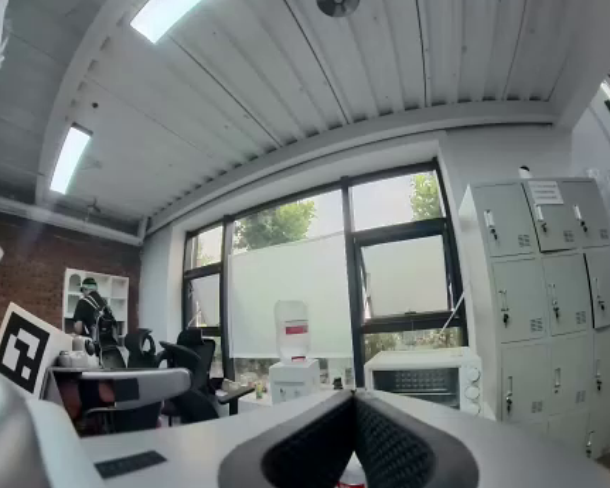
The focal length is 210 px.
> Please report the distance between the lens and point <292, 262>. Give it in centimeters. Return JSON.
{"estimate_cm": 232.9}
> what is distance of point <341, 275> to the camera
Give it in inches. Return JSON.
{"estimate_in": 78.9}
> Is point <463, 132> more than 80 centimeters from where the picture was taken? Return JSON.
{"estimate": true}
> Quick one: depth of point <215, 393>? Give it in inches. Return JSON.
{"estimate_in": 74.6}
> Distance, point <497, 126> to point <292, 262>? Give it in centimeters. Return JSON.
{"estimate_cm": 242.0}
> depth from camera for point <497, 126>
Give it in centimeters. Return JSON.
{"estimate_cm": 137.9}
